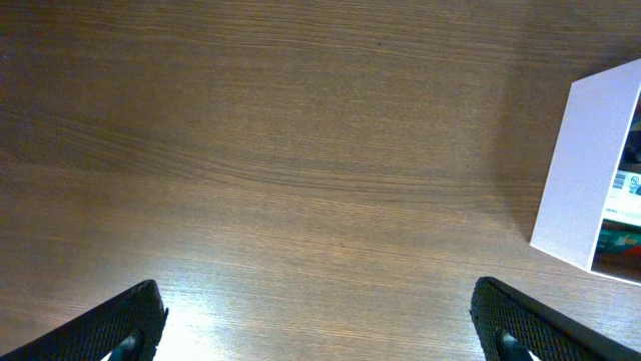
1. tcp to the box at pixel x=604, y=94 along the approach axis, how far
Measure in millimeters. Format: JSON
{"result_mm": 240}
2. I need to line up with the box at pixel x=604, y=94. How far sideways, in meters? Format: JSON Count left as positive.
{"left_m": -0.268}
